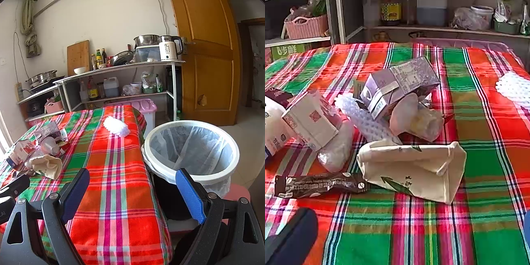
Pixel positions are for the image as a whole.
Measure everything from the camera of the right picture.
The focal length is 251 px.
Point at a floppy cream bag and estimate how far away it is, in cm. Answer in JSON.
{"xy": [412, 167], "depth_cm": 22.2}
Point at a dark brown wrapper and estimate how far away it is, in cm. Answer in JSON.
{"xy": [320, 183], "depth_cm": 22.0}
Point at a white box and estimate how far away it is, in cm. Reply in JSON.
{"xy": [311, 122], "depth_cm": 22.2}
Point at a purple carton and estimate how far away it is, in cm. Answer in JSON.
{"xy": [399, 89], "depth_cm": 23.5}
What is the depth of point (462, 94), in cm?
37.2
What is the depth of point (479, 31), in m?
1.18
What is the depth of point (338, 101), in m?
0.29
